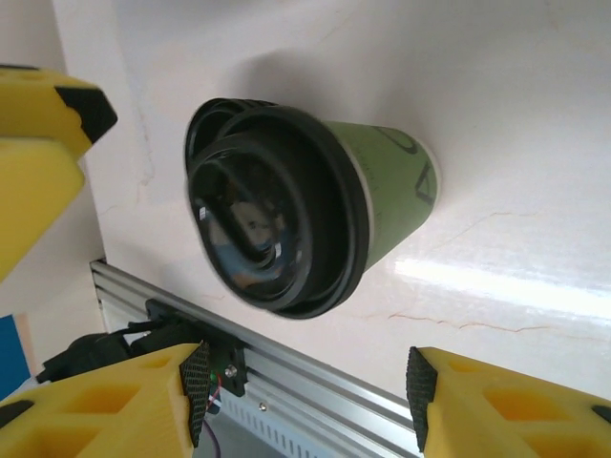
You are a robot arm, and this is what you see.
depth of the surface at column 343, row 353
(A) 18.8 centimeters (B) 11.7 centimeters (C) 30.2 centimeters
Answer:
(C) 30.2 centimeters
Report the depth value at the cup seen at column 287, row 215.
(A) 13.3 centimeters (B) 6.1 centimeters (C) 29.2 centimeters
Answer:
(A) 13.3 centimeters
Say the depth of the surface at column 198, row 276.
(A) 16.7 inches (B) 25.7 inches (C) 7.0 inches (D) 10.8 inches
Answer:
(A) 16.7 inches
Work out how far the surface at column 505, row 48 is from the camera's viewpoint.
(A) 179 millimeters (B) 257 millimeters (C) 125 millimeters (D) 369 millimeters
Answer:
(A) 179 millimeters
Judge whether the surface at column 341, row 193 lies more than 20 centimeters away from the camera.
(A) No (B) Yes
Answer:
(A) No
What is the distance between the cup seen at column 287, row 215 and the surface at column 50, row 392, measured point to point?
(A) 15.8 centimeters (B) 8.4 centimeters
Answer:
(B) 8.4 centimeters
